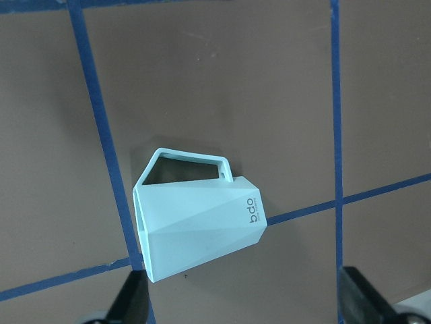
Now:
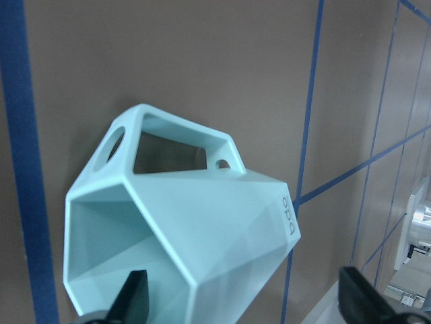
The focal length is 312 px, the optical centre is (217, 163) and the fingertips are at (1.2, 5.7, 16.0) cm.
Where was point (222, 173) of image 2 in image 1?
[214, 182]
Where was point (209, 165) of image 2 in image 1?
[219, 175]
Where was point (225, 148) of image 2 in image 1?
[222, 165]
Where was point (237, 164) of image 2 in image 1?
[227, 176]
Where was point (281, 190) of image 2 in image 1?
[246, 194]
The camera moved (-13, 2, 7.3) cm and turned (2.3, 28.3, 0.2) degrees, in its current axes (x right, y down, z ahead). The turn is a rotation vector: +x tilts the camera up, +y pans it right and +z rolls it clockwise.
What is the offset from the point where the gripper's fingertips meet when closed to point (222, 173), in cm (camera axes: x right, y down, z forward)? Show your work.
In image 1: (214, 182)
Lens distortion: small
With the camera's turn undone = (214, 182) rotated by (-2.3, -28.3, -0.2) degrees = (45, 199)
Parallax in x = 45 - 222 = -177 px
Pixels from centre = 45 - 217 = -172 px
Depth = (focal length · move right - pixels from centre · move ahead) / parallax = (312 · (-13) - (-172) · 7.3) / (-177) = (-4056 - (-1255.6)) / (-177) = -2800.4 / (-177) = 15.8 cm
Right of the camera = (x - centre x) · depth / focal length = (222 - 217) · 15.8 / 312 = 0.3 cm
Down from the camera = (y - centre y) · depth / focal length = (173 - 163) · 15.8 / 312 = 0.5 cm
Offset = (right, down, depth) - fingertips = (0.3, 0.5, 15.8) - (1.2, 5.7, 16.0) = (-0.9, -5.2, -0.2) cm
Between the fingers? no
